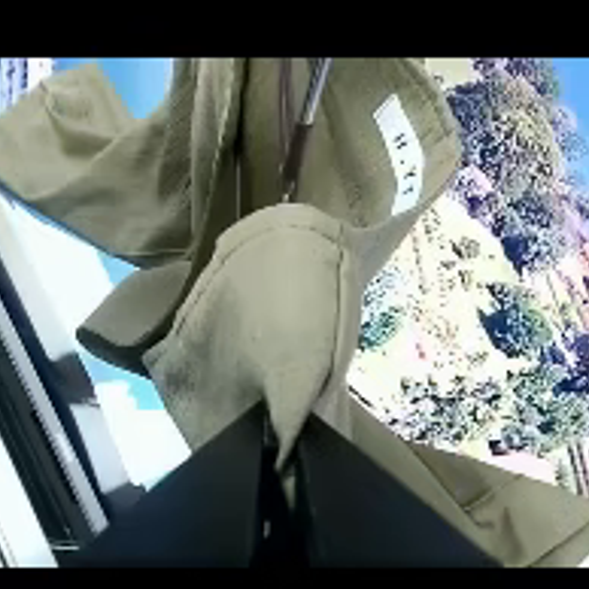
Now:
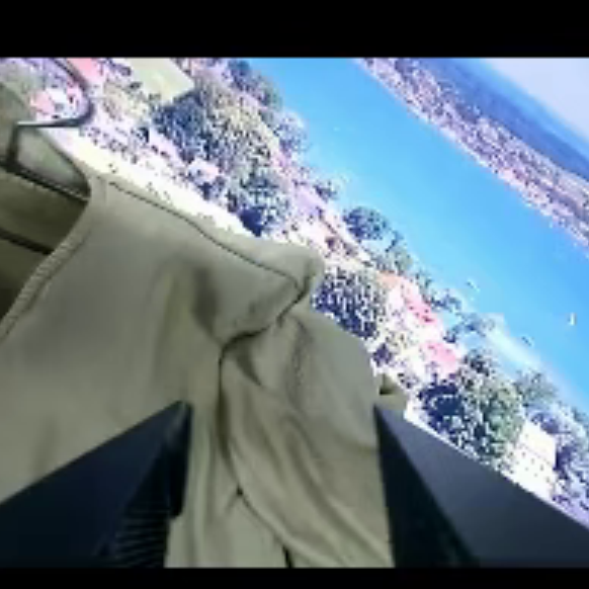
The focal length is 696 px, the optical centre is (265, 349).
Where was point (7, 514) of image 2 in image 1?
on the gripper
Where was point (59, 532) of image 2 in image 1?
on the gripper
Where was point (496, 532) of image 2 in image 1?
on the gripper
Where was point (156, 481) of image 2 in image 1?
on the gripper
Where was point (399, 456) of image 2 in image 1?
on the gripper
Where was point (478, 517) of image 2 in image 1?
on the gripper
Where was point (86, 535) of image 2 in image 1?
on the gripper
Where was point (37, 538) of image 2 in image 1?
on the gripper
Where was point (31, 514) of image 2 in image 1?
on the gripper
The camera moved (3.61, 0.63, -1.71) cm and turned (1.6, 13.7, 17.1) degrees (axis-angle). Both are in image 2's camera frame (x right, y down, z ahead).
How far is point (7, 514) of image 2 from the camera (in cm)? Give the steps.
Same point in image 1: it moves with the camera, so can't triangulate
Depth by eye ≈ 10.7 cm
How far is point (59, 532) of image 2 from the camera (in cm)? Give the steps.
Same point in image 1: it moves with the camera, so can't triangulate
Depth by eye ≈ 10.1 cm
